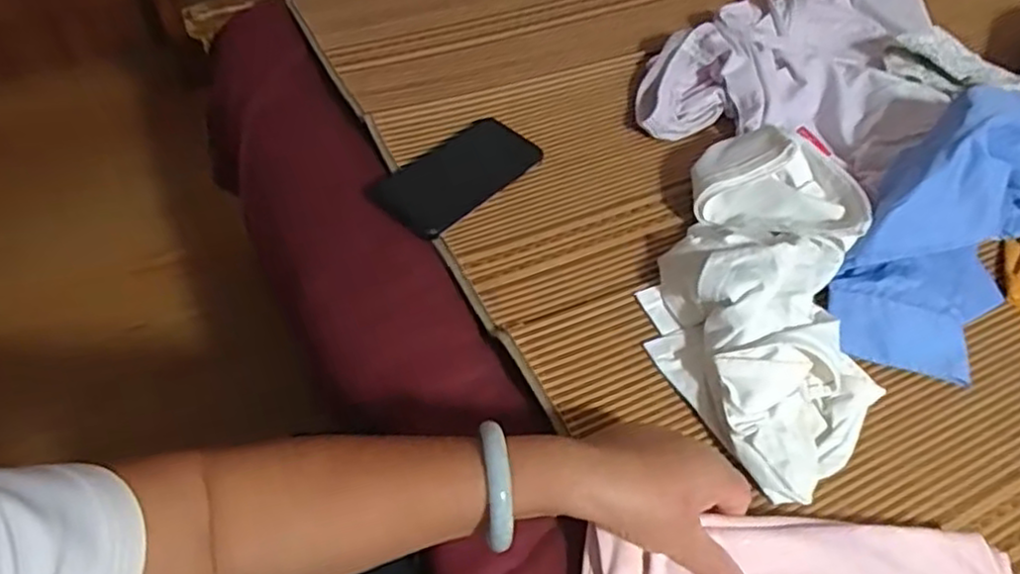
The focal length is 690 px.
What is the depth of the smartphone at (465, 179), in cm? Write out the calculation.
Opposite edges: (393, 218), (514, 131)
Physical span across the line of sight ~ 14.3 cm
Span in pixels = sqrt((514 - 393)**2 + (218 - 131)**2) = 149 px
Distance from the camera = focal length * physical span / span in pixels = 690 * 14.3 / 149 = 66.2 cm
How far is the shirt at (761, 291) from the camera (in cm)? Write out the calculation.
Opposite edges: (747, 132), (776, 503)
Physical span across the line of sight ~ 29.9 cm
Span in pixels = sqrt((776 - 747)**2 + (503 - 132)**2) = 372 px
Distance from the camera = focal length * physical span / span in pixels = 690 * 29.9 / 372 = 55.5 cm
